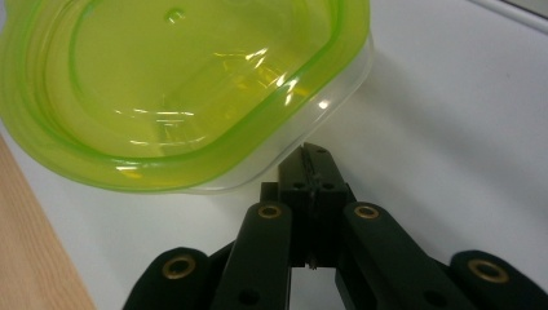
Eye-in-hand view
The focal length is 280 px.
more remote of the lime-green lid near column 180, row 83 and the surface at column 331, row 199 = the lime-green lid near column 180, row 83
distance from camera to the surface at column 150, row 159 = 4.5in
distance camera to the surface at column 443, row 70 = 5.1in
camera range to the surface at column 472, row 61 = 5.1in
